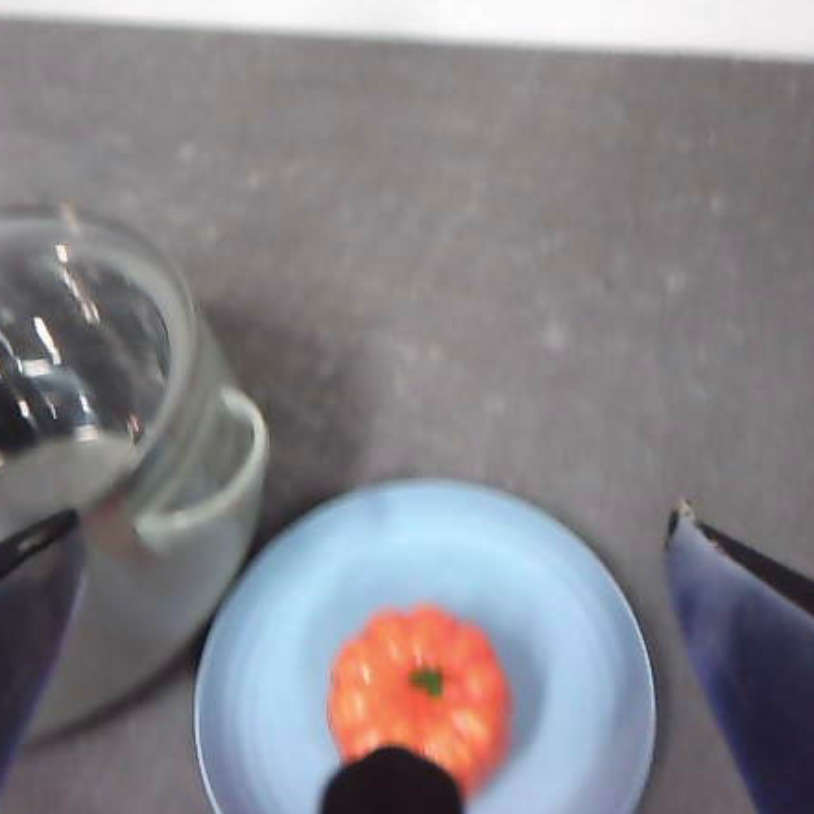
Prompt: Give the pixel coordinates of the pumpkin.
Response: (419, 689)

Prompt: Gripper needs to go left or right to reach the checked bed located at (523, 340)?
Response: I don't see any checked bed in this image.

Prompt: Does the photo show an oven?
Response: No.

